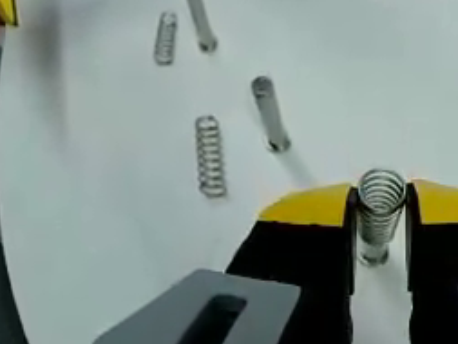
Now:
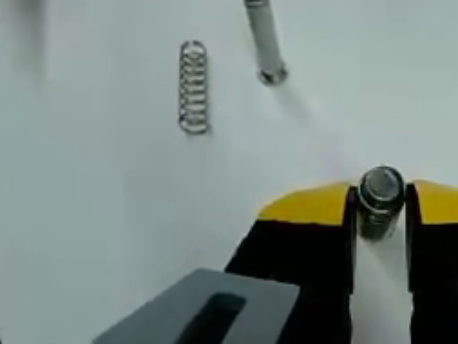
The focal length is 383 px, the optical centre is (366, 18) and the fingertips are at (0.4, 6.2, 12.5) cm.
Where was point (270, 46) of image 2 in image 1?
[275, 121]
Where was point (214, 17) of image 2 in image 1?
[221, 88]
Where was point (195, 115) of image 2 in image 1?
[213, 181]
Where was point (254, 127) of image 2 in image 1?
[265, 189]
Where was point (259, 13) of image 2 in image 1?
[266, 100]
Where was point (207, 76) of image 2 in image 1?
[221, 146]
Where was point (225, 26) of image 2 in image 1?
[231, 96]
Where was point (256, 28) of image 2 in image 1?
[262, 108]
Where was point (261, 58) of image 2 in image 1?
[268, 130]
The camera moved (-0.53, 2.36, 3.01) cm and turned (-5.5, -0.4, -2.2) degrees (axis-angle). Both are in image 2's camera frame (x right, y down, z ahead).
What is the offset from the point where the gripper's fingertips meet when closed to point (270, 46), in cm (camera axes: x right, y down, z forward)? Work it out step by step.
In image 1: (275, 121)
Lens distortion: too large to triangulate
Depth by eye ≈ 18.1 cm
Right of the camera ≈ -4.7 cm
Down from the camera ≈ 1.3 cm
From the fingertips = (right, down, depth) - fingertips = (-4.7, 1.3, 18.1) - (0.4, 6.2, 12.5) = (-5.1, -4.9, 5.6) cm
Between the fingers? no
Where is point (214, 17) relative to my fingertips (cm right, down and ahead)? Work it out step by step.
In image 1: (221, 88)
Lens distortion: too large to triangulate
Depth by eye ≈ 23.2 cm
Right of the camera ≈ -9.8 cm
Down from the camera ≈ -0.1 cm
From the fingertips = (right, down, depth) - fingertips = (-9.8, -0.1, 23.2) - (0.4, 6.2, 12.5) = (-10.2, -6.3, 10.7) cm
Between the fingers? no
